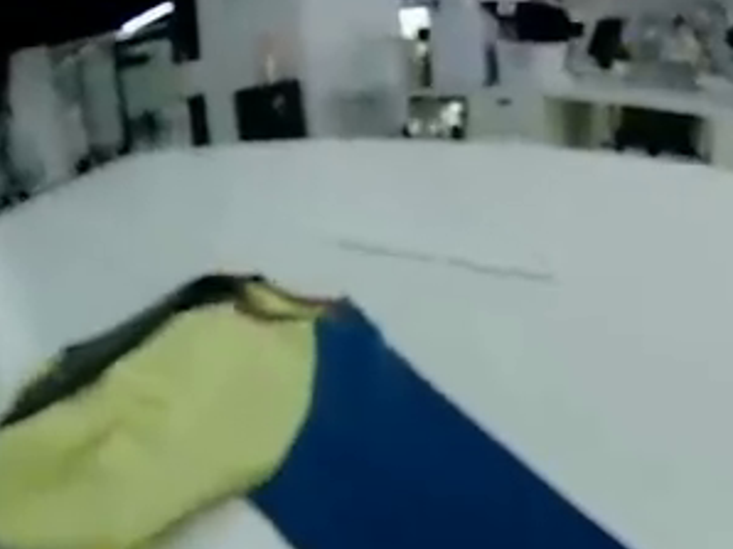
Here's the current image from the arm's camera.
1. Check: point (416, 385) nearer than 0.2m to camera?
no
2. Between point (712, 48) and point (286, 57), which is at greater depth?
point (712, 48)
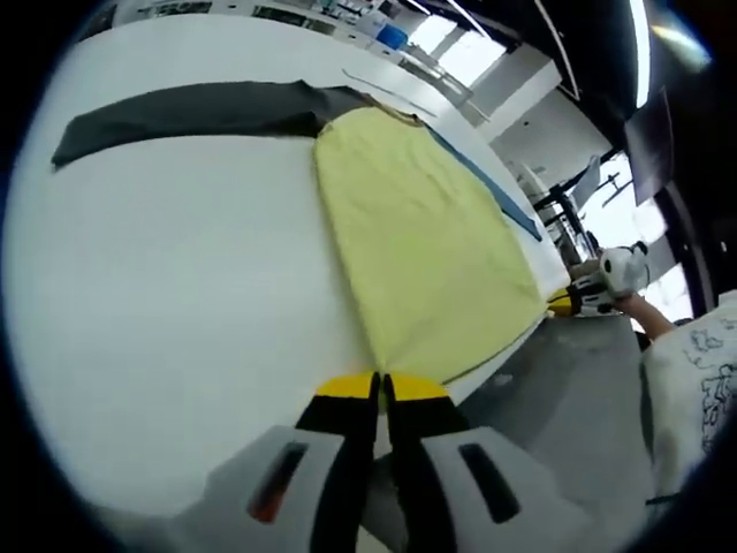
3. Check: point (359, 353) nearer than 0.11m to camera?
no
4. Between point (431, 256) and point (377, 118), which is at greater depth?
point (377, 118)
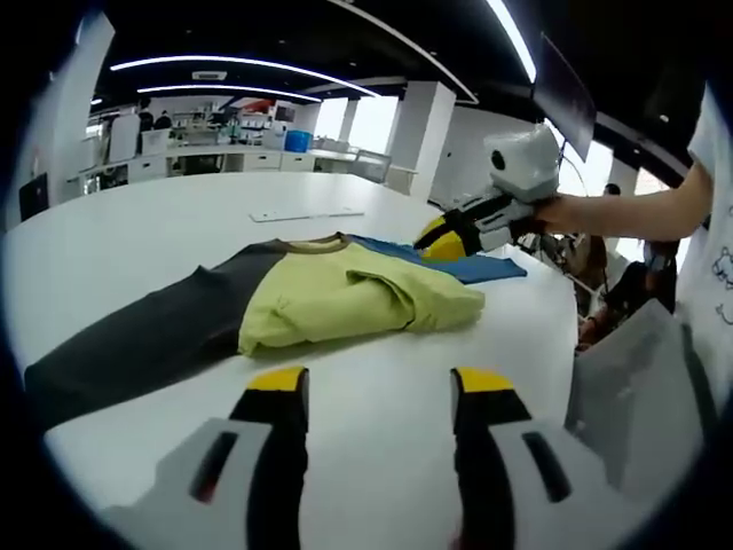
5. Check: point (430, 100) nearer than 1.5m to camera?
no
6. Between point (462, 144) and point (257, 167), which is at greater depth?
point (462, 144)
